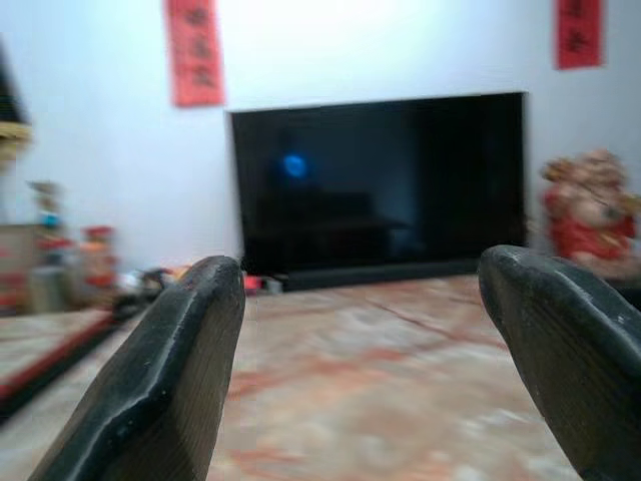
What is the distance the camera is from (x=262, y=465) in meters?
0.378

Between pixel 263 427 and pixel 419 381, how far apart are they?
0.639 ft

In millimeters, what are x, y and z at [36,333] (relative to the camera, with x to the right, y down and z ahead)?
(-595, 204, 846)

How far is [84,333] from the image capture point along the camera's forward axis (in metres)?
0.845

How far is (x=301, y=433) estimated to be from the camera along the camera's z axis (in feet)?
1.379

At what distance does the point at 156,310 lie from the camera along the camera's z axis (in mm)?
74

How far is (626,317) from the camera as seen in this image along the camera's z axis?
0.208 feet

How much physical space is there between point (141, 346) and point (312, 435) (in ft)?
1.305

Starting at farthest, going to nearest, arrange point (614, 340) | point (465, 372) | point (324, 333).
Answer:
point (324, 333)
point (465, 372)
point (614, 340)

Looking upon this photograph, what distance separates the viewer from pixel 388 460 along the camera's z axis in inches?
14.52

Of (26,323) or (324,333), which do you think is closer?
(324,333)

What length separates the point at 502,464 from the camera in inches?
13.79

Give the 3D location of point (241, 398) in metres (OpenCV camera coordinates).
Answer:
(-0.098, 0.201, 0.501)

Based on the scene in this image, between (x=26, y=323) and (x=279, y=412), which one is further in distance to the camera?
(x=26, y=323)

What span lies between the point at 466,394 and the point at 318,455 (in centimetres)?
18.7

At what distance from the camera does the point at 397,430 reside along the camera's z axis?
409 millimetres

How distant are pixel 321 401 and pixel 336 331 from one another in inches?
8.48

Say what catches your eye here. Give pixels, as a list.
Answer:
- dark tv screen [380,181]
